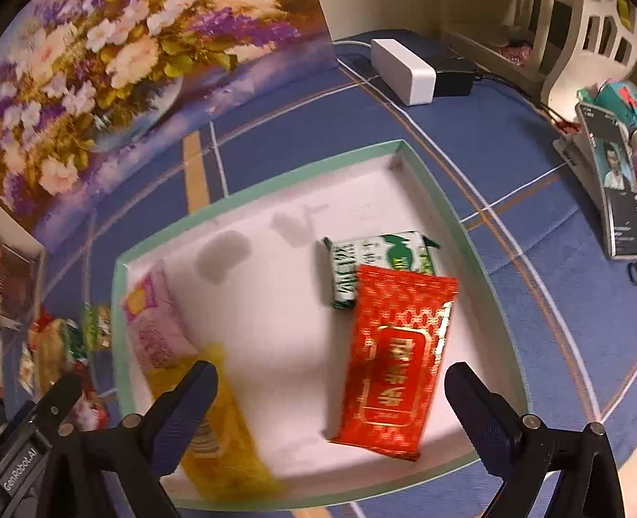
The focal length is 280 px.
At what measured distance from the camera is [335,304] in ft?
0.57

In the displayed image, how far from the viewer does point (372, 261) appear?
17.0 centimetres

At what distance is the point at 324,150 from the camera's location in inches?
10.02

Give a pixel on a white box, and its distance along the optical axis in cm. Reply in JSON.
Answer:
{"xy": [402, 71], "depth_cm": 23.3}

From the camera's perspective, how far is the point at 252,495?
0.419 feet

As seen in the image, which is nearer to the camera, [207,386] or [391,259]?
[207,386]

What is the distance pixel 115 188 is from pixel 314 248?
35.3cm

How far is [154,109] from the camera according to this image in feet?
0.91

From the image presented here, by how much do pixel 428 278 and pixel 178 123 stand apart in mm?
362

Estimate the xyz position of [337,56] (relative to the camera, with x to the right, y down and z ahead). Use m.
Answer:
(0.025, -0.311, 0.335)

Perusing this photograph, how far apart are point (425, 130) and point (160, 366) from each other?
314mm

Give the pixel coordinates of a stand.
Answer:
(580, 163)

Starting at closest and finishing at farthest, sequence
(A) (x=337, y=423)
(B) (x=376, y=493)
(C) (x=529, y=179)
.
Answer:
1. (B) (x=376, y=493)
2. (A) (x=337, y=423)
3. (C) (x=529, y=179)

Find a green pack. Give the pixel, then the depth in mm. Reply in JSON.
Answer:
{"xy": [378, 258], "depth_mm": 169}

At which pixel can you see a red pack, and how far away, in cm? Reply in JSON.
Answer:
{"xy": [396, 356], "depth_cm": 14.5}

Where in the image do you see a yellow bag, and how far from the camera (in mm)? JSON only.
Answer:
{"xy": [226, 441], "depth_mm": 134}

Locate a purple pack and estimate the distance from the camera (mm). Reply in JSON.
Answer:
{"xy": [155, 325], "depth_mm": 175}

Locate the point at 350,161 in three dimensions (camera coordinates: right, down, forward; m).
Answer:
(0.025, -0.080, 0.213)

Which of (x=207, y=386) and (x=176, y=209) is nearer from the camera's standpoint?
(x=207, y=386)

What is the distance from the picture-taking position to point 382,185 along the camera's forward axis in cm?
22.2

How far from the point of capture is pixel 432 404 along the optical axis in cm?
14.9

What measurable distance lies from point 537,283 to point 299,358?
19.2 centimetres

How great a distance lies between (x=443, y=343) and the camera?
0.469 ft
